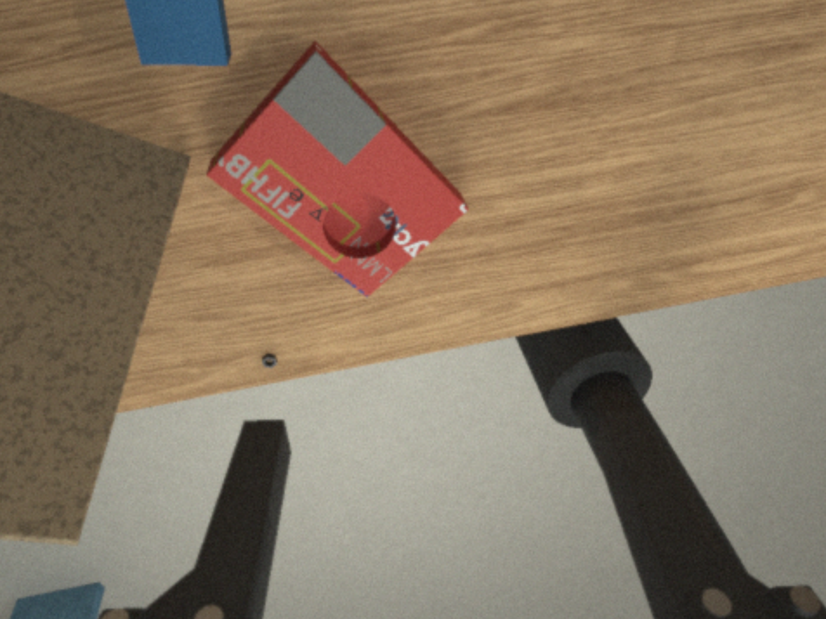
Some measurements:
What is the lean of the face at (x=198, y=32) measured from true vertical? 90°
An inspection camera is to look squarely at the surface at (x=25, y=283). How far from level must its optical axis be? 21°
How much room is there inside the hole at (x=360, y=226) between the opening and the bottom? 0.014 m
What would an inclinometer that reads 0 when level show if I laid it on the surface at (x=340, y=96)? 1°
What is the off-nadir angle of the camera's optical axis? 38°
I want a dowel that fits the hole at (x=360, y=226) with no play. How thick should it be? 0.043 m
